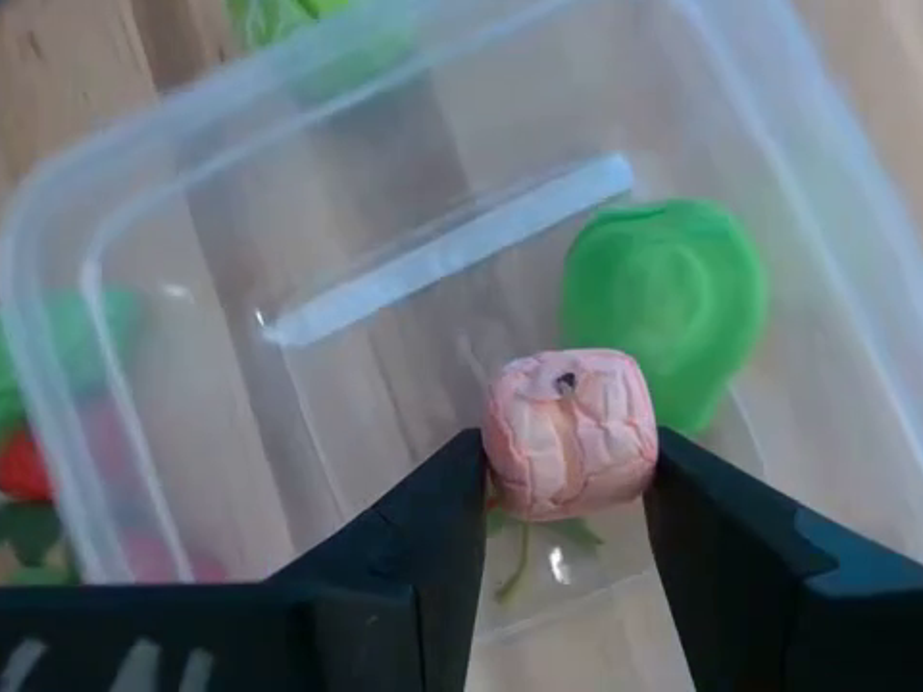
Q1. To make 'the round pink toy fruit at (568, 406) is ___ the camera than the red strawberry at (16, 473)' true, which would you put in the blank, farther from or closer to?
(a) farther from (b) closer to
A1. (b) closer to

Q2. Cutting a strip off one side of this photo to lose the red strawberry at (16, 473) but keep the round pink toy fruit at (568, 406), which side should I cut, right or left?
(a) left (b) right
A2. (a) left

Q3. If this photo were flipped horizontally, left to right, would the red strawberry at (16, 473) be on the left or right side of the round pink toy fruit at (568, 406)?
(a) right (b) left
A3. (a) right

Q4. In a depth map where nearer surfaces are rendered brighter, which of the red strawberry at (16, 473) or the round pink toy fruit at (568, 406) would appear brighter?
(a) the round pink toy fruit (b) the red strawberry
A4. (a) the round pink toy fruit

